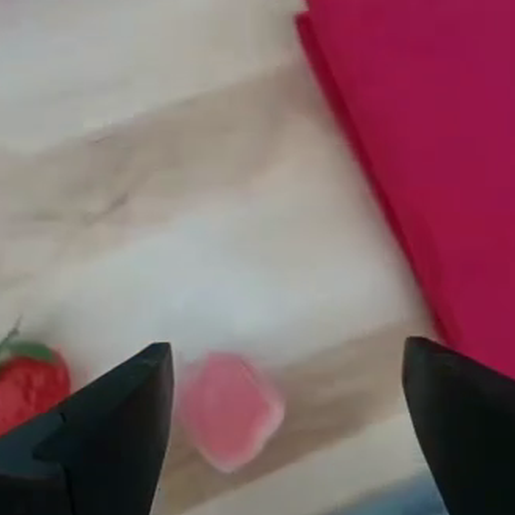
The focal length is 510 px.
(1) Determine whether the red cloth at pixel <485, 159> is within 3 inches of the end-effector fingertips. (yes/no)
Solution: No
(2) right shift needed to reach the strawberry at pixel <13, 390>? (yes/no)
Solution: No
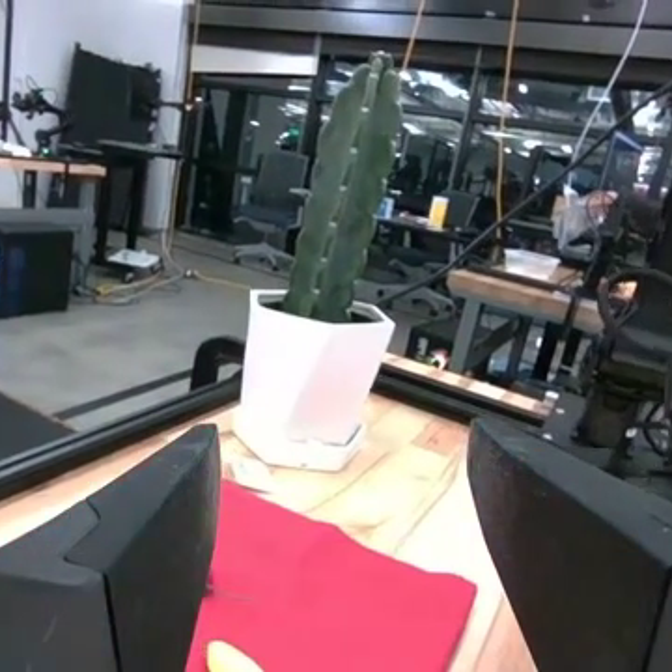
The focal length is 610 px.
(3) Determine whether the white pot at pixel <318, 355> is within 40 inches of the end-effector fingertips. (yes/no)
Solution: Yes
